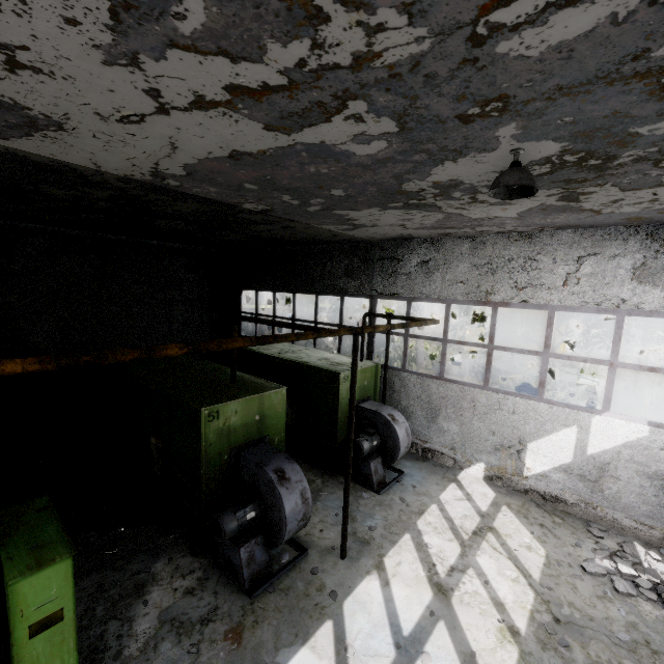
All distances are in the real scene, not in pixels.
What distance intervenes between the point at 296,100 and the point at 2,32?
6.96ft

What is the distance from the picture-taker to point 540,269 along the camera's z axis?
834 centimetres

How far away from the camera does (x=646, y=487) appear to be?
288 inches

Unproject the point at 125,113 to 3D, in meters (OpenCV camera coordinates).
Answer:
(-2.14, -2.25, 3.43)

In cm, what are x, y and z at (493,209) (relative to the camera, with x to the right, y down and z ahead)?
(312, -238, 643)

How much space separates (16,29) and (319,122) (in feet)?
7.71

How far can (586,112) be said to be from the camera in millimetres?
2994

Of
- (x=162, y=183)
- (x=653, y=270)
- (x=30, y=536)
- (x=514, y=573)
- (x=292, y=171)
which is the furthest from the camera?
(x=653, y=270)

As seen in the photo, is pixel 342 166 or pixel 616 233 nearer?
pixel 342 166

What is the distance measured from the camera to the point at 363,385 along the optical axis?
387 inches

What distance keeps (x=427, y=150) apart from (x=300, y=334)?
2.85 metres

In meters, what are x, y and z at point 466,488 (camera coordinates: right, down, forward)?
(3.68, 4.28, 9.09)

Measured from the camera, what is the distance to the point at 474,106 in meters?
2.98

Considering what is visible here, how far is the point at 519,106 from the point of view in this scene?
2949mm

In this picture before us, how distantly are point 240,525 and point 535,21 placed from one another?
22.9 feet

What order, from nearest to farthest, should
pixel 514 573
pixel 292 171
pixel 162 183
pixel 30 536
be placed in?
1. pixel 30 536
2. pixel 292 171
3. pixel 162 183
4. pixel 514 573

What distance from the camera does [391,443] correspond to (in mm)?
8930

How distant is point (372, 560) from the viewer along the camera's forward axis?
6.49 meters

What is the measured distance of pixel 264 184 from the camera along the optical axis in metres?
5.57

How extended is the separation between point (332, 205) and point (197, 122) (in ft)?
11.7

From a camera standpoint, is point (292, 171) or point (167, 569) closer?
point (292, 171)

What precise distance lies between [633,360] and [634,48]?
98.5 ft

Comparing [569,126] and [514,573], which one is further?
[514,573]
